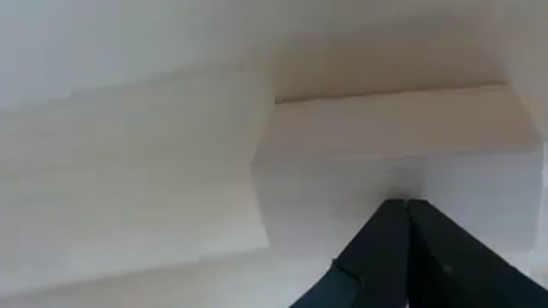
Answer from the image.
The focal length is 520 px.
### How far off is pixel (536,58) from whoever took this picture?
around 0.118 meters

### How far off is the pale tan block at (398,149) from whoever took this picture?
around 0.110 meters

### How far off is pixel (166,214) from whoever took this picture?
around 0.163 meters

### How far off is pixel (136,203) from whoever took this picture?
around 0.163 meters

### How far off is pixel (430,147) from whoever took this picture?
around 0.108 meters

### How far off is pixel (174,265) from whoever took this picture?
around 0.175 meters

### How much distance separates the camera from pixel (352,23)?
around 0.122 meters

